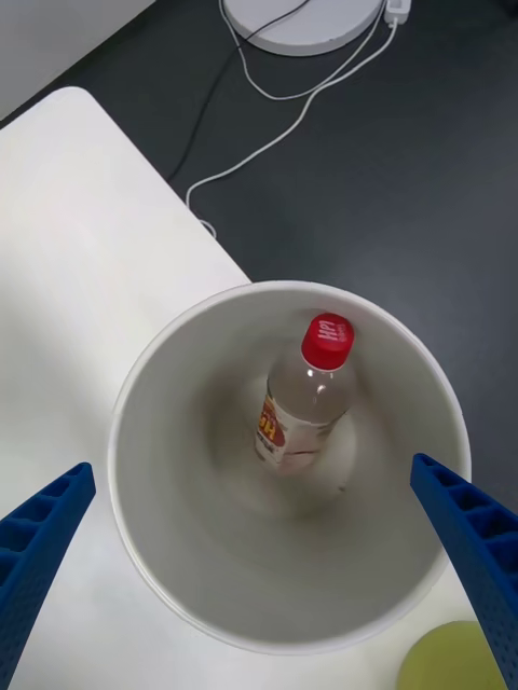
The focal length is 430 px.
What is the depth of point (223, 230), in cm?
133.8
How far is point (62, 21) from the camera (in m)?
1.39
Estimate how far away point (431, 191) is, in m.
1.29
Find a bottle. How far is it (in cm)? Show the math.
Pixel: (304, 396)
Edges: (271, 370), (341, 415)
Span in the image = √((341 - 271)² + (415 - 370)²) = 83 px
Physical span ≈ 6.2 cm
Depth = focal length × physical span / span in the image = 430 × 6.2 / 83 = 32.1 cm
